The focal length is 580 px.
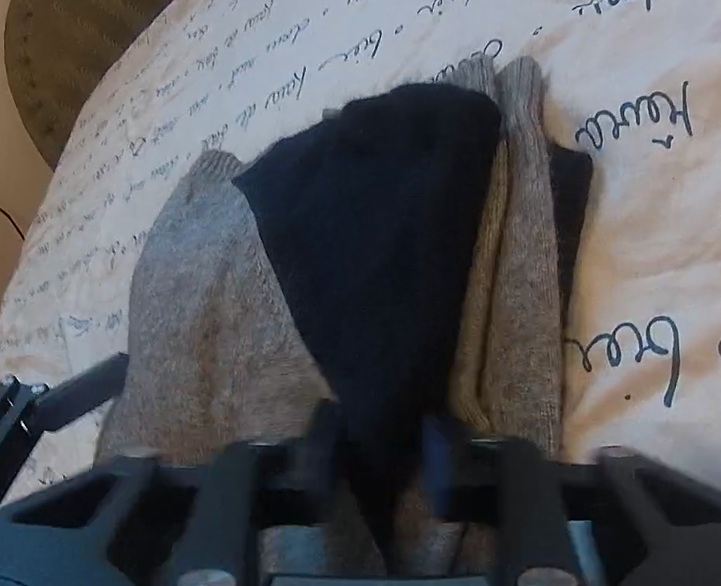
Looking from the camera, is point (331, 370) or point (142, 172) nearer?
point (331, 370)

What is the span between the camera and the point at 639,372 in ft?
0.414

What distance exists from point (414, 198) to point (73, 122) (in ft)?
3.488

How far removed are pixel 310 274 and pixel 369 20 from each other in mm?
197

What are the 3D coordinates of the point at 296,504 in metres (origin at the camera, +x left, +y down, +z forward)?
(0.010, 0.033, 0.087)

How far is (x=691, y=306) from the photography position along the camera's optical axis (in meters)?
0.122

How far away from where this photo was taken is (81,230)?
0.568 meters

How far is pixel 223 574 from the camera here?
0.059m

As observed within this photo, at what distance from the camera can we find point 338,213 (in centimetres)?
18.7

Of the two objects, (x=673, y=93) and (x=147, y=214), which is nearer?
(x=673, y=93)

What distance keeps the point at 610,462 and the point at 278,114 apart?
0.299 m

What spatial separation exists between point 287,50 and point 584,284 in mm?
297

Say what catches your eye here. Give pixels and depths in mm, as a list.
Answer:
- garment (386, 238): 167 mm

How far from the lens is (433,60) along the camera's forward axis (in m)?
0.247

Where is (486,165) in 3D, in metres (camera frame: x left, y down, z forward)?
(-0.037, -0.037, 0.165)

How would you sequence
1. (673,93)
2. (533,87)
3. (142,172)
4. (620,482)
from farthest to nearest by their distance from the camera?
(142,172), (533,87), (673,93), (620,482)

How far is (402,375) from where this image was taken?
0.423ft

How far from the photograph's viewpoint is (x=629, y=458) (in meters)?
0.084
